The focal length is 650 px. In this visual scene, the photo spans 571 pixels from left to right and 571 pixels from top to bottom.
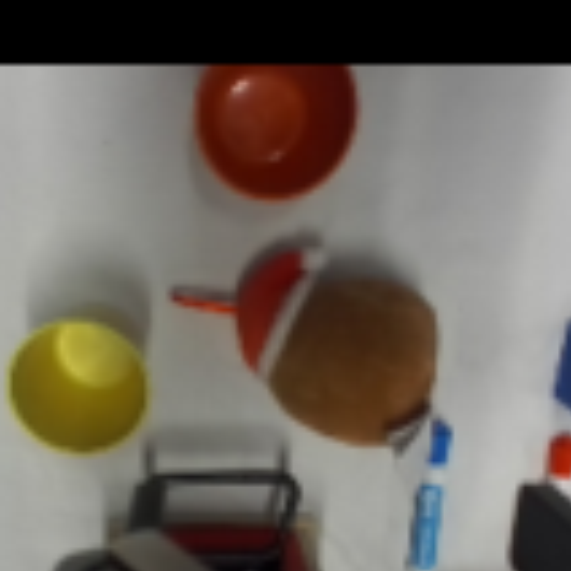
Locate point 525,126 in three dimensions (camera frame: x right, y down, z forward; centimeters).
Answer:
(14.0, -9.1, 43.1)

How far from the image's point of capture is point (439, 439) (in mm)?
444

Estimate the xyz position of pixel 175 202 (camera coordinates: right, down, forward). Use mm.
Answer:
(-68, -50, 410)

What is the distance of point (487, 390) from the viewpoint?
0.457 meters

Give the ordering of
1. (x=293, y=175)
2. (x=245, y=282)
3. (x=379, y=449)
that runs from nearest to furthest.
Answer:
(x=293, y=175) < (x=245, y=282) < (x=379, y=449)

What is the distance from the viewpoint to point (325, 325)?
36.9cm

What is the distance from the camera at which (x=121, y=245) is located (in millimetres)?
410

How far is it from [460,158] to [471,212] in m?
0.033

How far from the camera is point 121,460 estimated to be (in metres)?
0.433

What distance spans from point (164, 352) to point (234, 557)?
141 millimetres

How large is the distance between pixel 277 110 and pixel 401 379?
0.561ft

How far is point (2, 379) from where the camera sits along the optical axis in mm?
413

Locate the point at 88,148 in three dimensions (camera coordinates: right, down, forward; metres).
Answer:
(-0.117, -0.081, 0.399)

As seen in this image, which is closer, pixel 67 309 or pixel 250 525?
pixel 67 309

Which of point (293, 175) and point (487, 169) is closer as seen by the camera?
point (293, 175)

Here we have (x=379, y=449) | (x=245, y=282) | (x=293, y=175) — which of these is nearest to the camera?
(x=293, y=175)

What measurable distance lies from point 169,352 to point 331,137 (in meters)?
0.164

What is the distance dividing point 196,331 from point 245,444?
0.087m

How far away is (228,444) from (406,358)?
0.144m

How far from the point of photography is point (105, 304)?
0.414 meters

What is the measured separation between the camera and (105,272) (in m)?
0.411

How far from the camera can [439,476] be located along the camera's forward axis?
1.483 feet
